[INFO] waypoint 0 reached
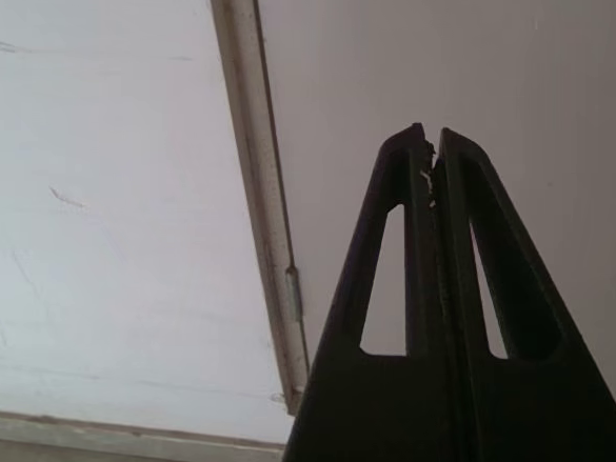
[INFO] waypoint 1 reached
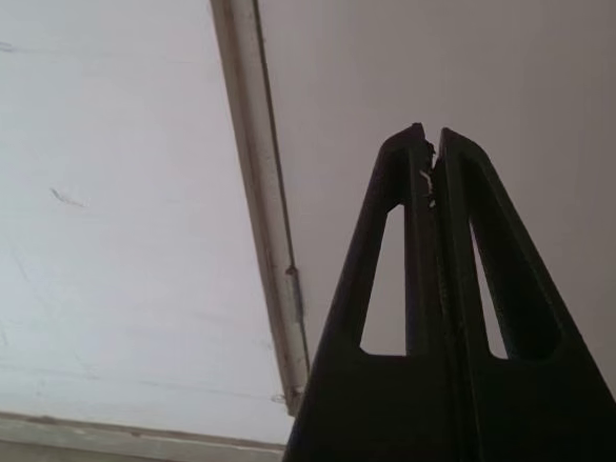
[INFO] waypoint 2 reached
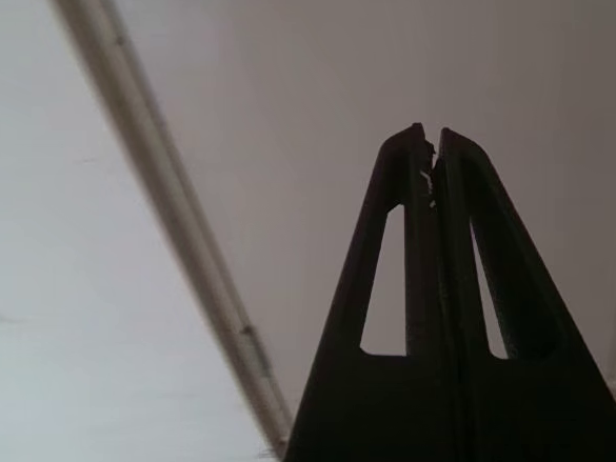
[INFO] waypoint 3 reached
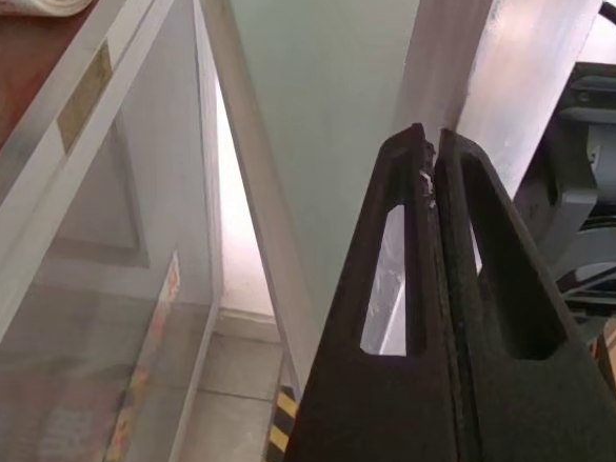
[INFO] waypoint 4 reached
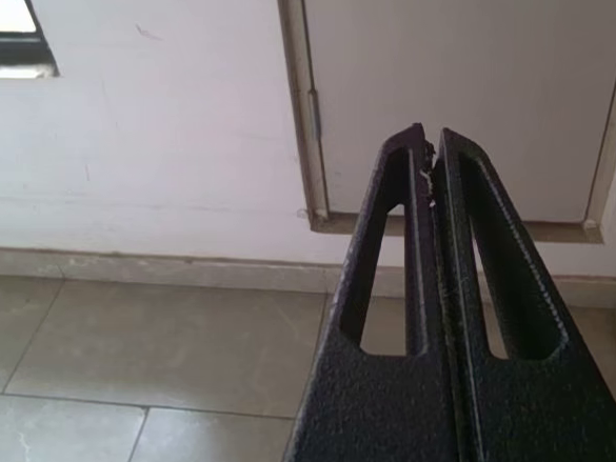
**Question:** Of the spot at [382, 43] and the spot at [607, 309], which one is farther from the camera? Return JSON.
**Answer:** {"result": "spot at [607, 309]"}

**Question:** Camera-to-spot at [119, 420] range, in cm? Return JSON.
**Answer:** {"result_cm": 134.5}

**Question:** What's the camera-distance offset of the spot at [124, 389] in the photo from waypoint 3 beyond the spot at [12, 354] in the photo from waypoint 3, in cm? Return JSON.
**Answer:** {"result_cm": 28.0}

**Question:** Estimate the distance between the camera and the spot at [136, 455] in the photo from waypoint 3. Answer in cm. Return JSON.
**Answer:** {"result_cm": 87.5}

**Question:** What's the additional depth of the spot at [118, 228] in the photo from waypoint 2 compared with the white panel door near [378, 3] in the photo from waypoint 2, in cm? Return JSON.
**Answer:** {"result_cm": 14.0}

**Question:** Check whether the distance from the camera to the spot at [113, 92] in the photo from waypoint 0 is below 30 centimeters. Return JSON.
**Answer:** {"result": false}

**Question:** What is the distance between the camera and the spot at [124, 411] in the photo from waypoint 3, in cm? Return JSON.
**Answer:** {"result_cm": 78.7}

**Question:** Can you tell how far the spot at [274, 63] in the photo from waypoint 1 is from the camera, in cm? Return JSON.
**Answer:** {"result_cm": 68.3}

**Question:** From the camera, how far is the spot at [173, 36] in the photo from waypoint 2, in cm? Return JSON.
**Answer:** {"result_cm": 63.1}

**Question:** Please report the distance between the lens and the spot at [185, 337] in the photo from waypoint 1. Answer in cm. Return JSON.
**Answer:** {"result_cm": 99.9}

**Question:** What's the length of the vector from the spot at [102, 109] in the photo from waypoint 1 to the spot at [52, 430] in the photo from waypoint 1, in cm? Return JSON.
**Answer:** {"result_cm": 74.5}

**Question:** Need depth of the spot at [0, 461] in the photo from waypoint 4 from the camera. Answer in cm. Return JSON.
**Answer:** {"result_cm": 132.9}

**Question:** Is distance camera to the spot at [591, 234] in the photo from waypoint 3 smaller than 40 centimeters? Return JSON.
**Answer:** {"result": true}

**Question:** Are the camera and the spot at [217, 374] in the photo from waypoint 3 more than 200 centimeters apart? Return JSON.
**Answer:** {"result": false}

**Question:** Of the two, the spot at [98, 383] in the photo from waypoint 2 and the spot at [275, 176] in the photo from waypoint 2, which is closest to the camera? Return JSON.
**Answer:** {"result": "spot at [275, 176] in the photo from waypoint 2"}

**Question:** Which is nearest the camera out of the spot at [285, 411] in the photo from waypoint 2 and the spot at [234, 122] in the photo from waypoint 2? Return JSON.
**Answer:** {"result": "spot at [234, 122] in the photo from waypoint 2"}

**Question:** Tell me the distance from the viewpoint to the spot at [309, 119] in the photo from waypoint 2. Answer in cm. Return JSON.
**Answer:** {"result_cm": 69.6}

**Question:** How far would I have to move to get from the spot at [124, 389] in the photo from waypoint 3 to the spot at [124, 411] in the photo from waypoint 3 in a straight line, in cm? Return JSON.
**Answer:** {"result_cm": 3.1}

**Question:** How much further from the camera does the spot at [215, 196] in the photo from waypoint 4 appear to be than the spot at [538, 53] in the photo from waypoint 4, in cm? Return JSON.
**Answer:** {"result_cm": 30.5}

